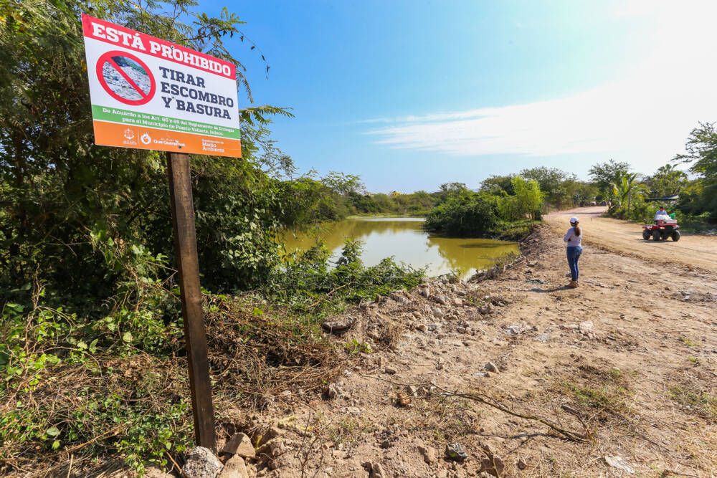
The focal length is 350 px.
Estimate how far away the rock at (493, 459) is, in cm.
213.9
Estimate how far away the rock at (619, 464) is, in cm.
213.3
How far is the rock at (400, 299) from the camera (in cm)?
558.2
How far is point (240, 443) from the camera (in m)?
2.287
